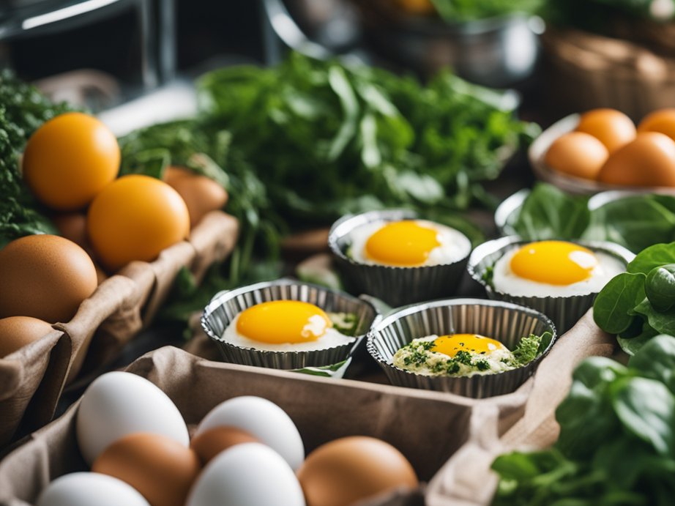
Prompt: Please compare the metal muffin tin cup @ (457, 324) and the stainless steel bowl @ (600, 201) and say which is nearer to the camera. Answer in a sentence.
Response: Between the metal muffin tin cup @ (457, 324) and the stainless steel bowl @ (600, 201), the one more in the foreground is the metal muffin tin cup.

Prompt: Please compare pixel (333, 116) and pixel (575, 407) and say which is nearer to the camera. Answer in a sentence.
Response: Between pixel (333, 116) and pixel (575, 407), the one more in the foreground is pixel (575, 407).

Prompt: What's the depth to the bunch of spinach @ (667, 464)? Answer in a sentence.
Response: The camera sees the bunch of spinach @ (667, 464) at a depth of 55 cm.

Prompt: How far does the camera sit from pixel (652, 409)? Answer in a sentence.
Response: Along the camera's viewing axis, pixel (652, 409) is 56 cm out.

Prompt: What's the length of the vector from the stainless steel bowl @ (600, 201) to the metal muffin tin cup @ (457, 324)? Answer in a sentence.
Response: The Euclidean distance from the stainless steel bowl @ (600, 201) to the metal muffin tin cup @ (457, 324) measures 16 cm.

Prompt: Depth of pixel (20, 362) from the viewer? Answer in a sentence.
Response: In camera coordinates, pixel (20, 362) has a depth of 63 cm.

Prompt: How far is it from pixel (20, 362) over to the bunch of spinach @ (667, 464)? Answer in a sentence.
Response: Pixel (20, 362) and the bunch of spinach @ (667, 464) sit about 30 cm from each other.

